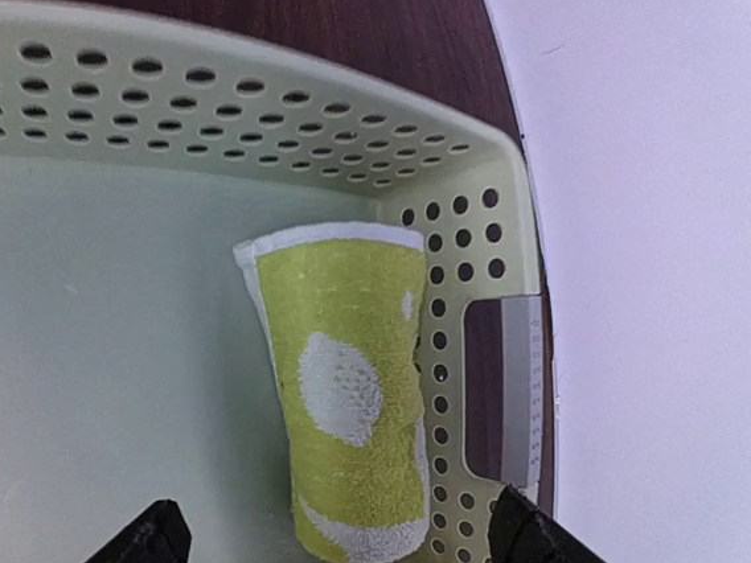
How do I get my jaws over to the basket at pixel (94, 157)? Need all three directions. Give it in meters. Answer in a sentence.
Answer:
It needs 0.090 m to the left, 0.073 m up and 0.087 m forward.
Would moving the gripper 0.03 m in its pointing direction leave it still before the lime-green towel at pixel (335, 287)? Yes or no?
Answer:
Yes
If I want the fingers aimed exactly at the lime-green towel, how do I shift them without going forward? Give it in meters. Answer in a sentence.
Answer:
Translate 0.002 m to the left and 0.028 m up.
